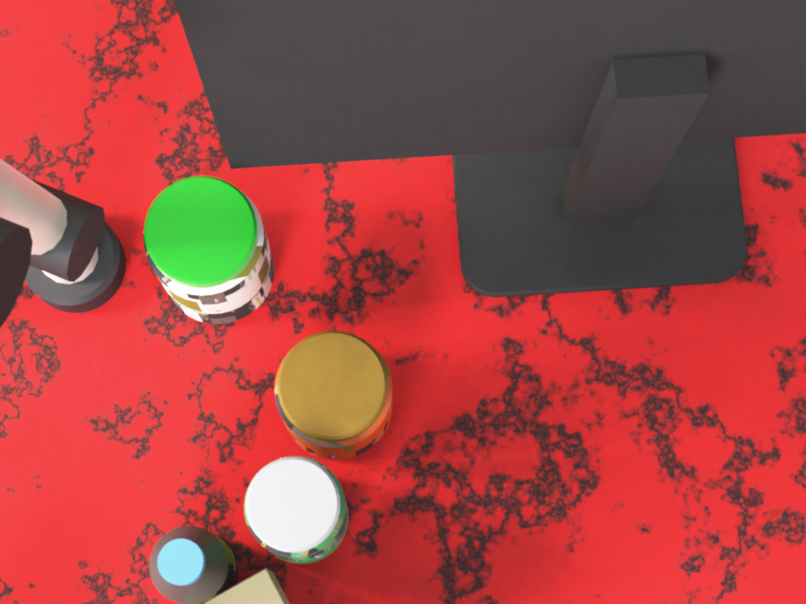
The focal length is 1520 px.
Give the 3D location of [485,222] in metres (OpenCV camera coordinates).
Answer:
(0.063, -0.061, 1.162)

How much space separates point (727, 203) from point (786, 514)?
24.0cm

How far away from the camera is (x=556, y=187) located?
1.169 metres

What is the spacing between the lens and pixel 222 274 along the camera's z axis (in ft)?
3.390

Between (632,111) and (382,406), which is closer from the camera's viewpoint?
(632,111)

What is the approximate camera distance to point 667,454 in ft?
3.724

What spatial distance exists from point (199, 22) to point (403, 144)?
0.253 metres

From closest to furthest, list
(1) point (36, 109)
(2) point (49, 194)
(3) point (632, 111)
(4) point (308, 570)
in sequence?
1. (3) point (632, 111)
2. (2) point (49, 194)
3. (4) point (308, 570)
4. (1) point (36, 109)

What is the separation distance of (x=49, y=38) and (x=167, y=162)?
14.1 centimetres

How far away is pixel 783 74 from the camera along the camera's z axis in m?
0.954

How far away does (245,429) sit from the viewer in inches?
44.73

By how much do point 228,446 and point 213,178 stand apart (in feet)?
0.691

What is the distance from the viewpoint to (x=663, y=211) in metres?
1.166

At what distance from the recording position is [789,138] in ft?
3.903

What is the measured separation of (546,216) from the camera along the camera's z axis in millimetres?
1164

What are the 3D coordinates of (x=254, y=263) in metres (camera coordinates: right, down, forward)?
(-0.103, -0.027, 1.055)

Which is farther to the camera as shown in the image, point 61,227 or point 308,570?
point 308,570

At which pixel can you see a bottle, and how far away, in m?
[192,565], 0.994 m
